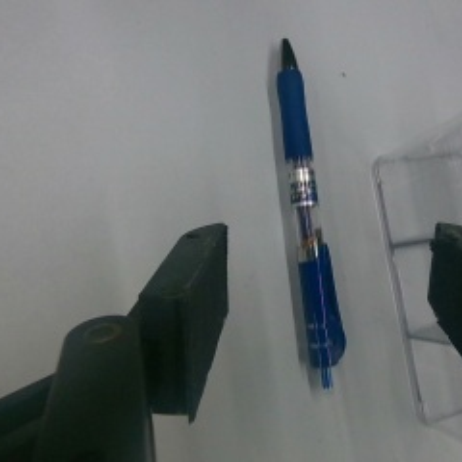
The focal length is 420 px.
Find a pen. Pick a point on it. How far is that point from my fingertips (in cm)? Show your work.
Where the fingertips would meet: at (324, 254), depth ≈ 11.2 cm
Pen: at (318, 299), depth ≈ 16.5 cm
Forward = object depth - fingertip depth = 16.5 - 11.2 = 5.3 cm
Right of the fingertips ≈ 0.2 cm
Down from the fingertips ≈ 2.1 cm
Straight-line distance = √(forward² + right² + down²) = √(5.3² + 0.2² + 2.1²) = 5.7 cm
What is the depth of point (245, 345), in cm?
16.2
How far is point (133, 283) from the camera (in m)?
0.149
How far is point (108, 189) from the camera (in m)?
0.151
